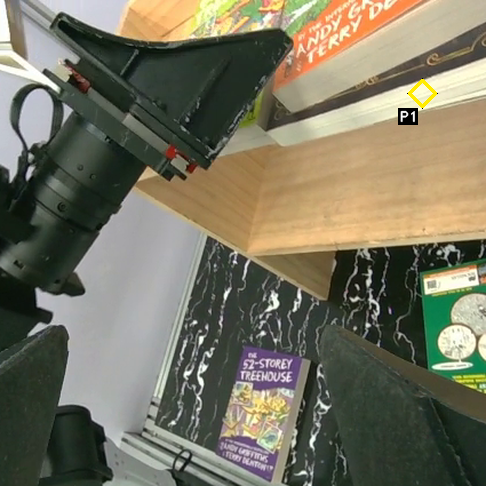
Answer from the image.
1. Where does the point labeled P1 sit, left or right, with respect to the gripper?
right
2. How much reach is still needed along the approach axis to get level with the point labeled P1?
approx. 13.8 centimeters
